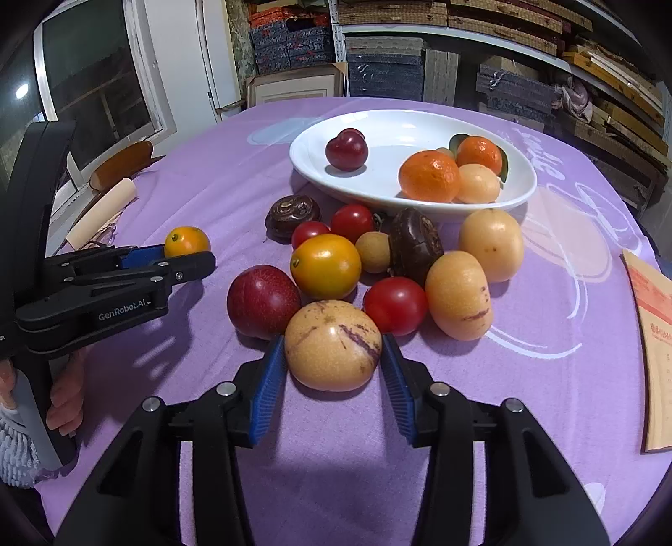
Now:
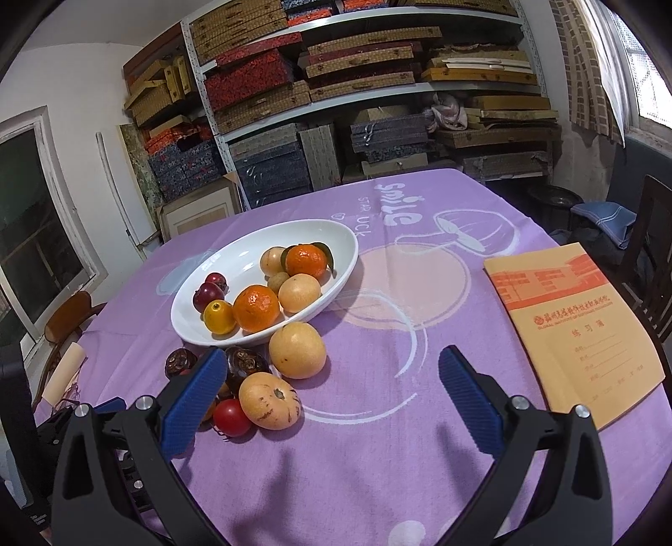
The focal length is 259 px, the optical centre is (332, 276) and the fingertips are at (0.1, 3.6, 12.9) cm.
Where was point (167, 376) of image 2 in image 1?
[269, 226]
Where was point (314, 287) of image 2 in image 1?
[495, 186]
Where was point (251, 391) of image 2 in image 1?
[471, 273]
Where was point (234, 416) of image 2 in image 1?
[409, 303]
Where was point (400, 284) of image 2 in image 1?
[559, 227]
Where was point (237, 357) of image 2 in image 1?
[423, 223]
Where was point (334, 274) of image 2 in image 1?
[501, 185]
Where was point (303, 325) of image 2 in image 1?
[513, 217]
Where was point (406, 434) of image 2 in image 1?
[572, 383]
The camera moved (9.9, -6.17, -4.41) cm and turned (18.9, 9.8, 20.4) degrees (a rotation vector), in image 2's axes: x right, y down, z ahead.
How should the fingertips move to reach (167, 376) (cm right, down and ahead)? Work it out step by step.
In image 1: (269, 226)
Lens distortion: too large to triangulate
Depth by eye ≈ 22.2 cm
Right of the camera ≈ -17.7 cm
Down from the camera ≈ 10.8 cm
From the fingertips = (right, down, depth) - fingertips = (-17.7, 10.8, 22.2) - (0.1, 3.6, 12.9) = (-17.8, 7.2, 9.3) cm
Is that point where the fingertips would close? no
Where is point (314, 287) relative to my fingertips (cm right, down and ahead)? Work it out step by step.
In image 1: (495, 186)
Lens distortion: too large to triangulate
Depth by eye ≈ 25.9 cm
Right of the camera = (x - centre x) × depth / focal length = (314 - 332) × 25.9 / 259 = -1.8 cm
Down from the camera = (y - centre y) × depth / focal length = (287 - 276) × 25.9 / 259 = 1.1 cm
From the fingertips = (right, down, depth) - fingertips = (-1.8, 1.1, 25.9) - (0.1, 3.6, 12.9) = (-1.9, -2.5, 13.0) cm
Is that point where the fingertips would close? no
